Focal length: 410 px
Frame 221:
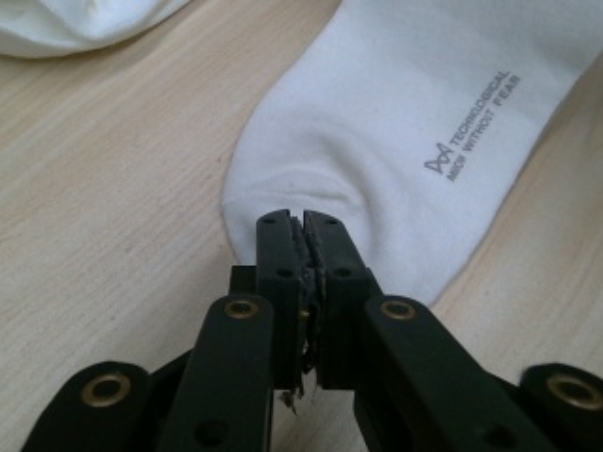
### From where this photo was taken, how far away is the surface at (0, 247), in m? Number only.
0.106

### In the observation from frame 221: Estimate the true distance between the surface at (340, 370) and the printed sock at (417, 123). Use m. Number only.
0.097

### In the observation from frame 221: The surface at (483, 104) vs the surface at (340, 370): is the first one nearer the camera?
No

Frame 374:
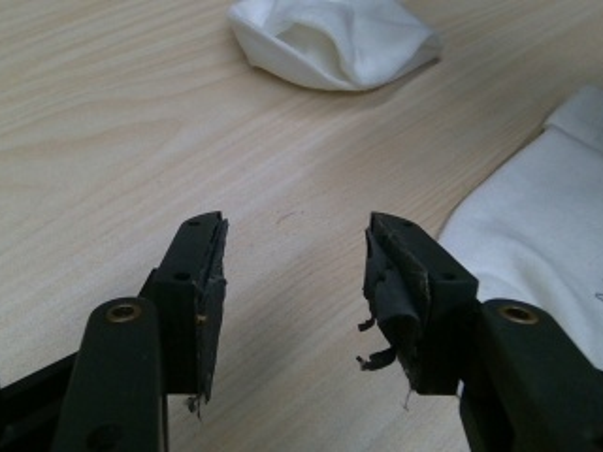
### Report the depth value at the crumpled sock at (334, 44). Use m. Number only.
0.171

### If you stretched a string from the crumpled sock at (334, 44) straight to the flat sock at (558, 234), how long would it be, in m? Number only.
0.119

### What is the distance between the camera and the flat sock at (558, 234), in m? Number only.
0.174

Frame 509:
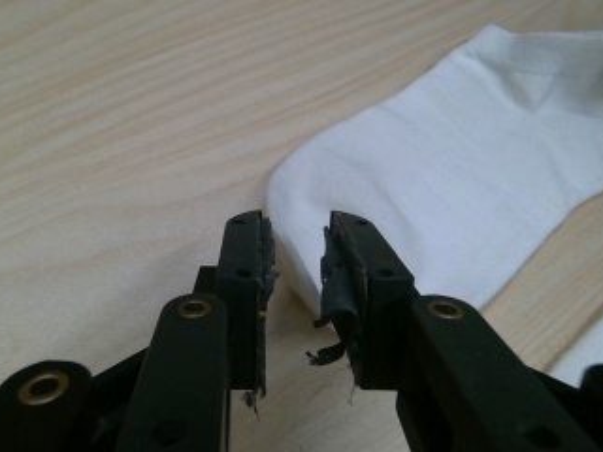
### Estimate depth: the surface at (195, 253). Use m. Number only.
0.130

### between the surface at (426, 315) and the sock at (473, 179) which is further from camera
sock at (473, 179)

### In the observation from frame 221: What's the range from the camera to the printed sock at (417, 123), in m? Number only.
0.142

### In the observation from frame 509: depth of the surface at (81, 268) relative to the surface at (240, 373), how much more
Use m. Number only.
0.050

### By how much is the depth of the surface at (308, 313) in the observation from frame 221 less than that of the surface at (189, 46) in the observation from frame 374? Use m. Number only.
0.111

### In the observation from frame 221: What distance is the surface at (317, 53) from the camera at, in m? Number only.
0.149

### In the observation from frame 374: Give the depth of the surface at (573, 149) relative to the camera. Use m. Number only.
0.200

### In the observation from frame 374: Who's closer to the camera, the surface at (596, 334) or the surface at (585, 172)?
surface at (596, 334)

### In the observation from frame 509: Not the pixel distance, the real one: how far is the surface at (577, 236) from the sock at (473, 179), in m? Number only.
0.045

